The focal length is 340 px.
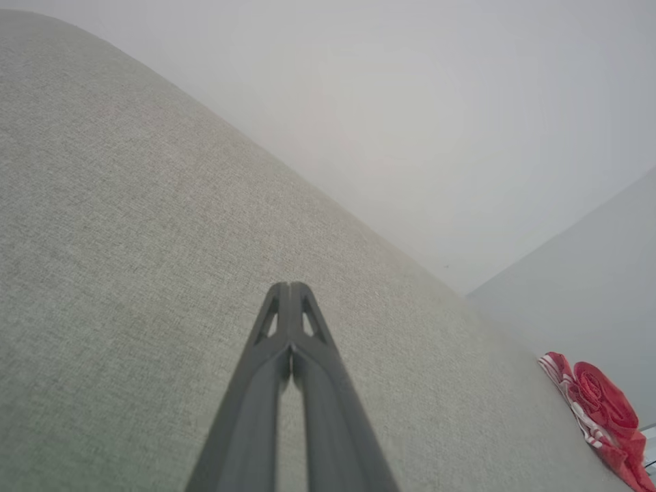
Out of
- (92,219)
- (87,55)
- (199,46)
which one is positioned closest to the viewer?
(92,219)

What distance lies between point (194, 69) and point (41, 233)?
1.680ft

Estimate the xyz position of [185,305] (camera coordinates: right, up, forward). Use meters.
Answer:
(-0.082, -0.034, 0.185)

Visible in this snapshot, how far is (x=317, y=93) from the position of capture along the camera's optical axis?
22.87 inches

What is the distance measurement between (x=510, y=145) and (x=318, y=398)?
681mm

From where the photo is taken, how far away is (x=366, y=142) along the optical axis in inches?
24.75

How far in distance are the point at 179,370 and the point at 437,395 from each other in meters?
0.210

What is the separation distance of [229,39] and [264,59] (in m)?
0.065

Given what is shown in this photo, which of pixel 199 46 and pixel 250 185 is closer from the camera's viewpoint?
pixel 250 185

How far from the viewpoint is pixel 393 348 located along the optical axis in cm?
28.5

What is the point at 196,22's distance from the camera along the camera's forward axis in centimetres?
51.7

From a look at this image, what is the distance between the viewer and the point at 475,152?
0.635 meters

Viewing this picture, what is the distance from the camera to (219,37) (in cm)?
53.0

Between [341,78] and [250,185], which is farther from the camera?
[341,78]

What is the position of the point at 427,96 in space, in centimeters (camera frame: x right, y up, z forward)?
(16.8, 25.6, 57.9)

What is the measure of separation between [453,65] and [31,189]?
59.0cm

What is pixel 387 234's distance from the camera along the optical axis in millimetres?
743

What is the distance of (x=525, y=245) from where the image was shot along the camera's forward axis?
75.3cm

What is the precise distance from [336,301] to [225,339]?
4.24 inches

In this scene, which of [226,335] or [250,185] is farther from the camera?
[250,185]

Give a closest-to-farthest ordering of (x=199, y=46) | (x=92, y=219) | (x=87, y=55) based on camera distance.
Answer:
(x=92, y=219)
(x=87, y=55)
(x=199, y=46)

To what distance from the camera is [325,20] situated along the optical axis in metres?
0.518

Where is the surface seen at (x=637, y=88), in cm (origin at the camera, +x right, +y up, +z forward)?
(49.9, 25.4, 55.4)
